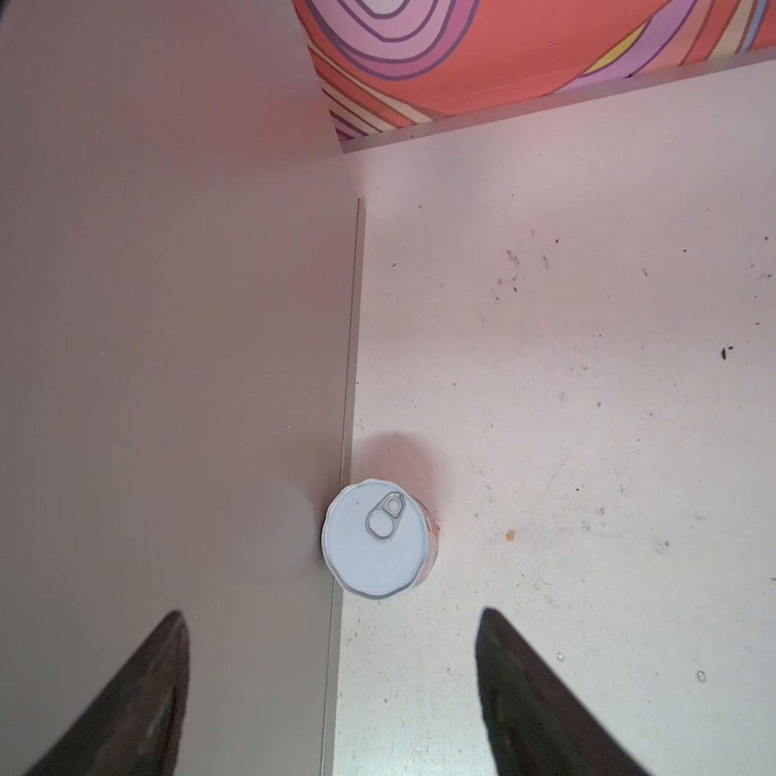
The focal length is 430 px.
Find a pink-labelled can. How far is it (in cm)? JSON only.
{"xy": [381, 531], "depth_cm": 29.9}
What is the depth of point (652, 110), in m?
0.397
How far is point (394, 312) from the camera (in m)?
0.417
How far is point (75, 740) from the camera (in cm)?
6.2
